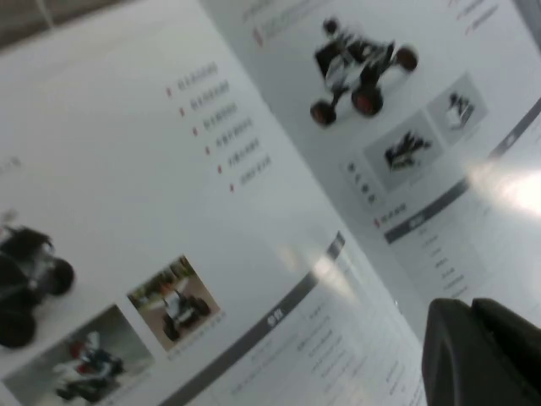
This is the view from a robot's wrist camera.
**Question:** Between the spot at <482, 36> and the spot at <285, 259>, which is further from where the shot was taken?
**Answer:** My answer is the spot at <482, 36>.

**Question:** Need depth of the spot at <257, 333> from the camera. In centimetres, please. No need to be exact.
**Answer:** Somewhere near 26 cm.

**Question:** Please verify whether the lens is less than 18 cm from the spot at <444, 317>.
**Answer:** yes

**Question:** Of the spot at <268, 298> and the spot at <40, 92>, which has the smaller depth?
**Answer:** Going with the spot at <40, 92>.

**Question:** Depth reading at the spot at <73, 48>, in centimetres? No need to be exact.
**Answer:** Looks like 24 cm.

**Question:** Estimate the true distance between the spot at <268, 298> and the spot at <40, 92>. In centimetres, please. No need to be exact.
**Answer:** Looks like 15 cm.

